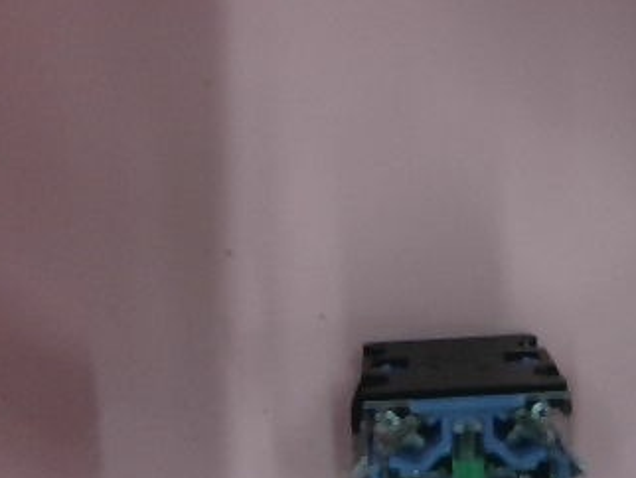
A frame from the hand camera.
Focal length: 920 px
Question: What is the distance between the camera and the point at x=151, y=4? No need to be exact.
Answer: Its depth is about 16 cm.

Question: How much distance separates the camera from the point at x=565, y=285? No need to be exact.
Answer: I'd say 17 cm.

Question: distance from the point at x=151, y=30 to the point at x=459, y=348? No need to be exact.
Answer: They're about 8 cm apart.

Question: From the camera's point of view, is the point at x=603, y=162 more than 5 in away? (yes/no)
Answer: yes

